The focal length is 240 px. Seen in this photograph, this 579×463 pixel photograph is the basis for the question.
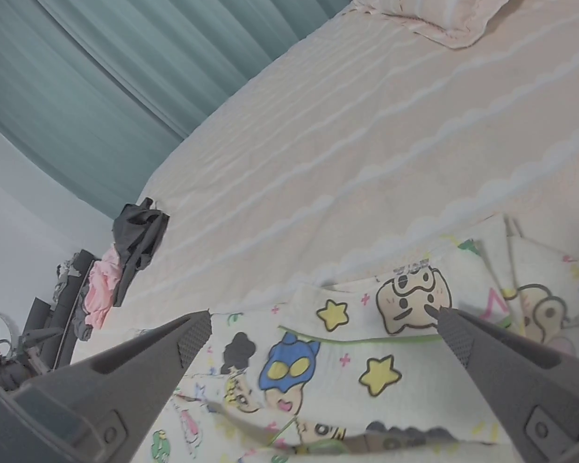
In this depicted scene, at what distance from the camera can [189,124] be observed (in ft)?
5.041

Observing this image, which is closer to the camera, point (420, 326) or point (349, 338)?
point (420, 326)

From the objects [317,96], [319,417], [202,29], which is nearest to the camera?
[319,417]

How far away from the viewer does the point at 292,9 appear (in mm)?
962

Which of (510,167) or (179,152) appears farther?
(179,152)

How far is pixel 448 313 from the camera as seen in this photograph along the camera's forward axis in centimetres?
8.0

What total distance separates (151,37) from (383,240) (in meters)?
1.698

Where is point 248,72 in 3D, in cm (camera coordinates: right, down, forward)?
(-26.9, -93.4, 125.1)

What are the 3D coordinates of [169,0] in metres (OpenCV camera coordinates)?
(-0.715, -1.219, 0.897)

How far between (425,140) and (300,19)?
4.385 ft

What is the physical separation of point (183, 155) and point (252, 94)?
46.1 cm

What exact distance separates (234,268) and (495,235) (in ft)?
0.860

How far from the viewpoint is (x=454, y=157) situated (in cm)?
16.0

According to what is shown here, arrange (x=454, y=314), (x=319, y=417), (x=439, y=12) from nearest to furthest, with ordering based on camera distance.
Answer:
1. (x=454, y=314)
2. (x=319, y=417)
3. (x=439, y=12)

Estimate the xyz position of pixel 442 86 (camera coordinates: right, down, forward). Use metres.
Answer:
(0.164, -0.154, 0.200)

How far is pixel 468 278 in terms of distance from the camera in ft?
0.333

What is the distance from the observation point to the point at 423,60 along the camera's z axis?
0.240 metres

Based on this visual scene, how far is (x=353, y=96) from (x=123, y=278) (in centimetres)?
69.1

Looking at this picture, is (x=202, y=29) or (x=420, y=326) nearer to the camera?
(x=420, y=326)

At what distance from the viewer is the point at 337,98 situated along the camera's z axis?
337mm

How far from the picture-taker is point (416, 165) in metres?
0.184

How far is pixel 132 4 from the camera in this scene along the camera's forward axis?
0.886 metres

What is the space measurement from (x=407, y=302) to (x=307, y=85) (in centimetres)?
48.6
